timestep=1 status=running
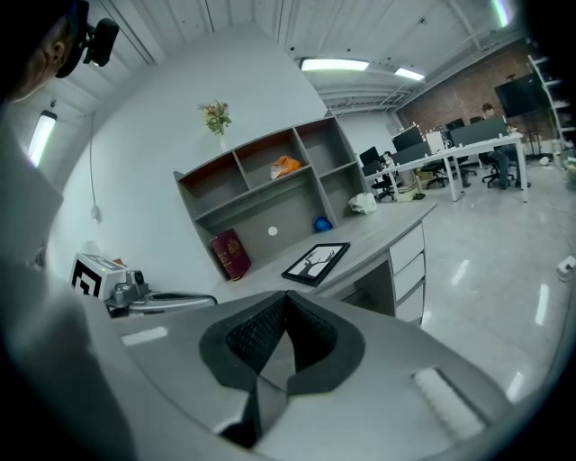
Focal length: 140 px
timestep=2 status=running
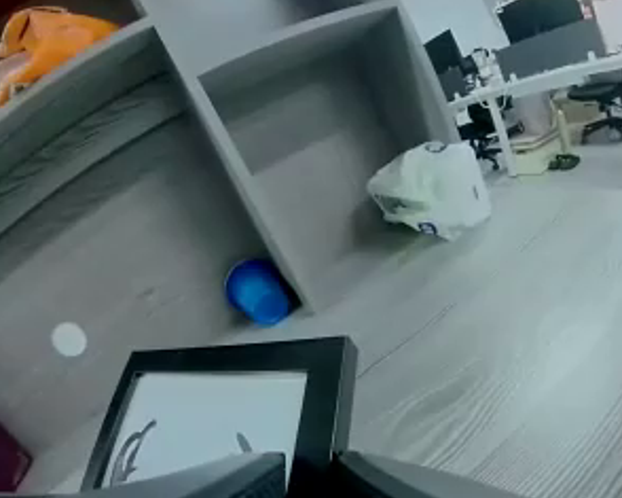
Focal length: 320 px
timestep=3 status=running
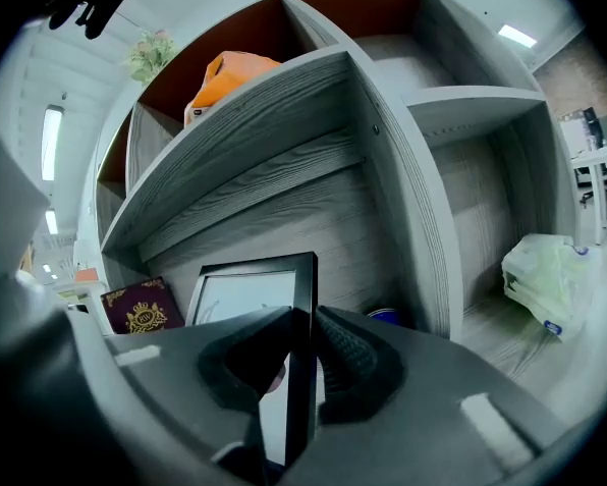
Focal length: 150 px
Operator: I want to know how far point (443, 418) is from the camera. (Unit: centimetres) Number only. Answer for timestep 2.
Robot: 15.7
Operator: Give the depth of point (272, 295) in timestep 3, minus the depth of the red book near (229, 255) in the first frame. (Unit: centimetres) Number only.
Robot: -45.1
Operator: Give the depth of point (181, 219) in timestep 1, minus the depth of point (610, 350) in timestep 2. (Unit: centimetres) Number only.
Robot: 51.9
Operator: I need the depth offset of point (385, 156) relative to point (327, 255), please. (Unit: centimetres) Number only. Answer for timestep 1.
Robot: 214.6
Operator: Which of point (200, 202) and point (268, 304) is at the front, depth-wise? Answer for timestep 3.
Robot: point (268, 304)
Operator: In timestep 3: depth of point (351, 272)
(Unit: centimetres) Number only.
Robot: 21.8
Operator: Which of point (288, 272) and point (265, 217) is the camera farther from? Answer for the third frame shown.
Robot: point (265, 217)
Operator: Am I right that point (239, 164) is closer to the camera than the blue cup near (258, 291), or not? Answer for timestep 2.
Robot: Yes
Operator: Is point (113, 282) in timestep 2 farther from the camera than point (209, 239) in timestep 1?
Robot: No
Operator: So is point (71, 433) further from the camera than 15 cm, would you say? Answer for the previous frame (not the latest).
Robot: Yes
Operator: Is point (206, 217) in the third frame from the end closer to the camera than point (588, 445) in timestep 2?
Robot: No
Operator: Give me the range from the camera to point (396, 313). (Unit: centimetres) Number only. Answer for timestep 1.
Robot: 44.4
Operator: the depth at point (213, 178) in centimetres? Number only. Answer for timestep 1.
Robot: 66.4
